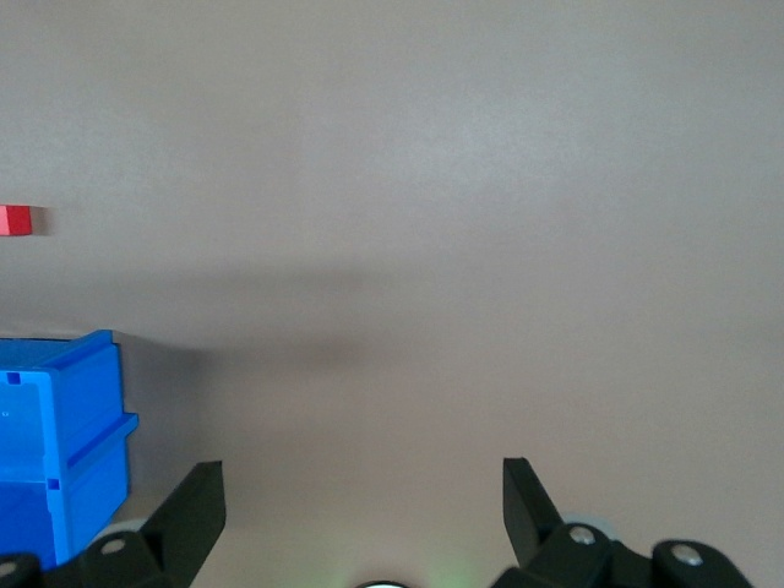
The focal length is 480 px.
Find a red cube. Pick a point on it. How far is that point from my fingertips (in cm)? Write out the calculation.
Where the fingertips would meet: at (363, 468), depth ≈ 16.4 cm
Red cube: at (15, 217), depth ≈ 55.7 cm
Ahead = object depth − fingertip depth = 55.7 − 16.4 = 39.3 cm
Right of the fingertips ≈ -43.9 cm
Down from the fingertips ≈ -15.3 cm
Total distance = √(ahead² + right² + down²) = √(39.3² + (-43.9)² + (-15.3)²) = 60.9 cm
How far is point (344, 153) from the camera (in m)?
0.556
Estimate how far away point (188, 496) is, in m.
0.126
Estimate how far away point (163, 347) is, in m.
0.611
